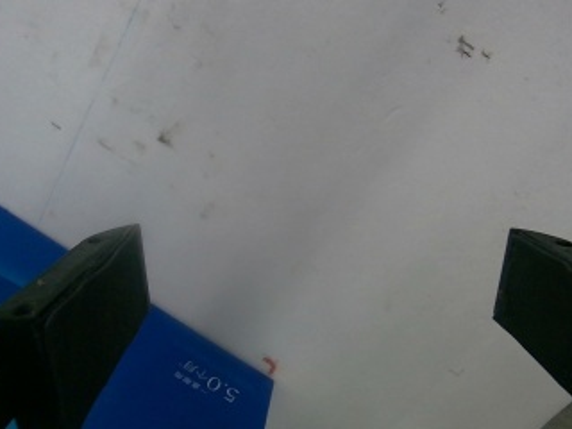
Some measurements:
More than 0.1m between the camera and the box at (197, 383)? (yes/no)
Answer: Yes.
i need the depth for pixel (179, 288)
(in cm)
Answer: Roughly 21.2cm from the viewpoint.
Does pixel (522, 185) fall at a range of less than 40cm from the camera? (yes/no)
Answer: Yes.
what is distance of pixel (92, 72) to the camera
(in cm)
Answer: The camera is 18.7cm from pixel (92, 72).
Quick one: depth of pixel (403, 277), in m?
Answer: I'd say 0.199m.
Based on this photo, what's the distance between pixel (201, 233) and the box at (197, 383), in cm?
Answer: roughly 7.3cm
